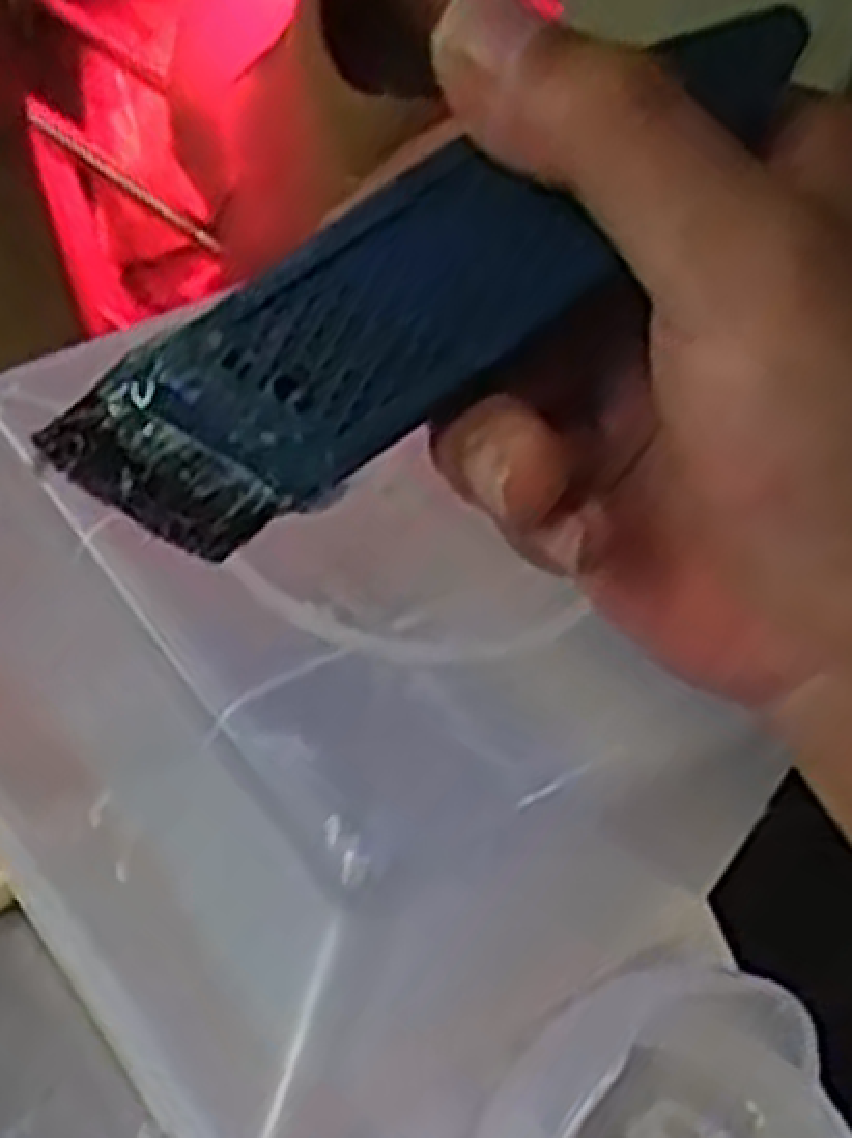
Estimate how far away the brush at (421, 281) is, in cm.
25.6
